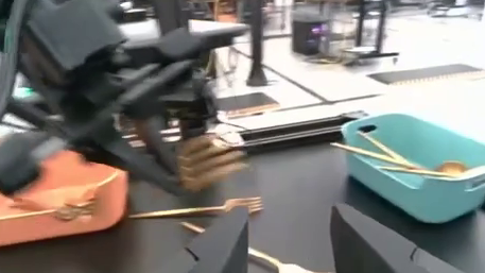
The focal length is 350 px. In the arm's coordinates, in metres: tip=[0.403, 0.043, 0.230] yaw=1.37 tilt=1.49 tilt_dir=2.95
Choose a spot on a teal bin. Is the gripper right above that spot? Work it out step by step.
Teal bin: at (436, 200)
Where the gripper would land: below the picture
Error right in the picture ~ 0.205 m
Error up in the picture ~ 0.282 m
Picture right, in the arm's axes = (cos(yaw), sin(yaw)) = (cos(1.37), sin(1.37)) = (0.199, 0.980)
Picture up, in the arm's axes = (-sin(yaw), cos(yaw)) = (-0.980, 0.199)
Move = error right * picture right + error up * picture up = 0.205 * (0.199, 0.980) + 0.282 * (-0.980, 0.199) = (-0.236, 0.257) m
Goal = tip + move = (0.403, 0.043) + (-0.236, 0.257) = (0.167, 0.300) m
Distance to move = sqrt((-0.236)**2 + 0.257**2) = 0.349 m
Lined up (within 0.02 m)? 0.349 >= 0.02, so no
